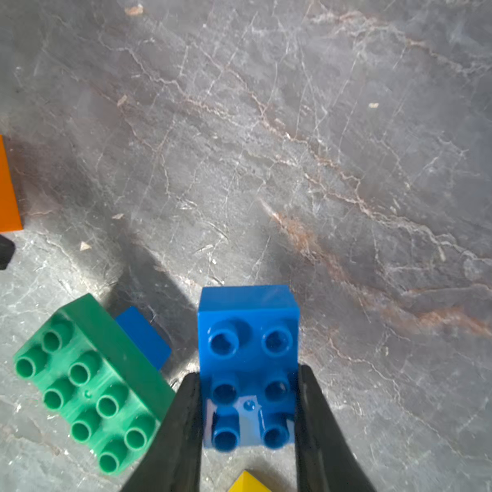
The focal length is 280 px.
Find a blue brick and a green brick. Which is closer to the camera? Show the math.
Blue brick: pixel (249, 318), depth: about 8.6 cm
Green brick: pixel (87, 367), depth: about 10.7 cm
Depths: 8.6 < 10.7
Answer: blue brick
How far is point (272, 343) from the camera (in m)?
0.086
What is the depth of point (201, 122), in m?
0.135
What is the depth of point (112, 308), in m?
0.149
